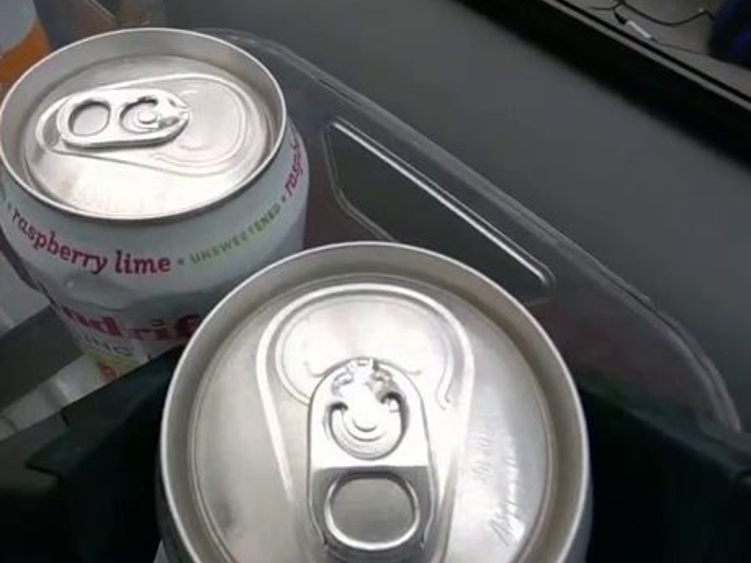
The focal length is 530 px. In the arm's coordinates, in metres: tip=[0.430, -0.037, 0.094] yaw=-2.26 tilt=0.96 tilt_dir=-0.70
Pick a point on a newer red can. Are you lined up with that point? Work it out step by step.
Newer red can: pixel (370, 405)
Where the gripper would land, going straight down: (361, 363)
Gap right in the picture ≈ -0.002 m
Gap up in the picture ≈ -0.018 m
Picture right, in the arm's axes = (cos(yaw), sin(yaw)) = (cos(-2.26), sin(-2.26)) = (-0.636, -0.772)
Picture up, in the arm's axes = (-sin(yaw), cos(yaw)) = (0.772, -0.636)
Move = gap right · picture right + gap up · picture up = -0.002 · (-0.636, -0.772) + (-0.018) · (0.772, -0.636) = (-0.013, 0.013) m
Target = tip + move = (0.430, -0.037) + (-0.013, 0.013) = (0.417, -0.024) m
Distance to move = √((-0.013)² + 0.013²) = 0.018 m
Lined up (within 0.02 m)? 0.018 < 0.02, so yes
